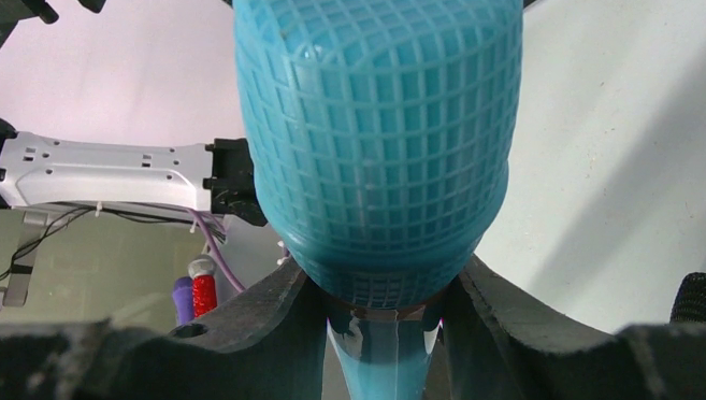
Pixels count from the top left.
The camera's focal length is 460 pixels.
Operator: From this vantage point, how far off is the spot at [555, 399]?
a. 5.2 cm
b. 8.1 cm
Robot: a. 5.2 cm
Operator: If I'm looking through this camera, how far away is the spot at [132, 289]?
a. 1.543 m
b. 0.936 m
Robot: b. 0.936 m
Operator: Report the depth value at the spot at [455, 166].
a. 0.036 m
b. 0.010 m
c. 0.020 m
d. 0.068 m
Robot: d. 0.068 m
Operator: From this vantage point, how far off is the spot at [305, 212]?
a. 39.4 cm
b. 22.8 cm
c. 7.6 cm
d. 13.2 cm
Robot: c. 7.6 cm
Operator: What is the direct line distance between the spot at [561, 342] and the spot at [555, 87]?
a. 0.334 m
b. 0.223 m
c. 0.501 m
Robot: a. 0.334 m
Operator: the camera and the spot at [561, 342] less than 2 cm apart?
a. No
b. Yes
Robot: a. No
